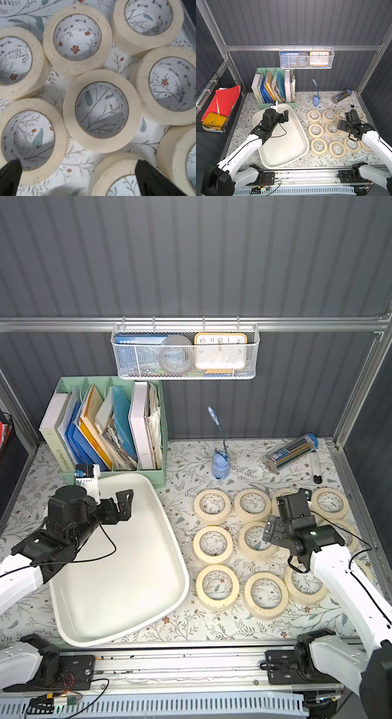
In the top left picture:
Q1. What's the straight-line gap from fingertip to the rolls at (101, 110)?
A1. 5.3 inches

